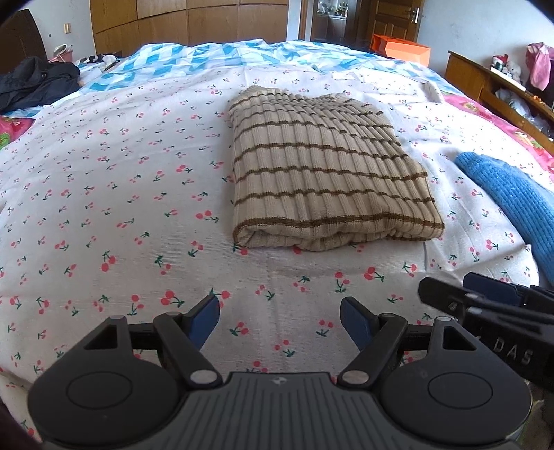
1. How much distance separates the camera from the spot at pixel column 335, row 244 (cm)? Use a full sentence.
The camera is separated from the spot at pixel column 335, row 244 by 19.8 cm.
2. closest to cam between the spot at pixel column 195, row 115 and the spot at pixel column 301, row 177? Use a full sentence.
Comparing how far the spot at pixel column 195, row 115 and the spot at pixel column 301, row 177 are from the camera, the nearer is the spot at pixel column 301, row 177.
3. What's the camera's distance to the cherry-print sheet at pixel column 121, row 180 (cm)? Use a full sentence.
The camera is separated from the cherry-print sheet at pixel column 121, row 180 by 24.9 cm.
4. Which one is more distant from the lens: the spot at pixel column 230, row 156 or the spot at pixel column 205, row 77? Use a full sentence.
Of the two, the spot at pixel column 230, row 156 and the spot at pixel column 205, row 77, the farther is the spot at pixel column 205, row 77.
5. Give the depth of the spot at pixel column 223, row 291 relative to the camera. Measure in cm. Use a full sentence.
The camera sees the spot at pixel column 223, row 291 at a depth of 17.9 cm.
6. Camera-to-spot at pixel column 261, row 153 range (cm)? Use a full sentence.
Relative to the camera, the spot at pixel column 261, row 153 sits at a depth of 20.8 cm.
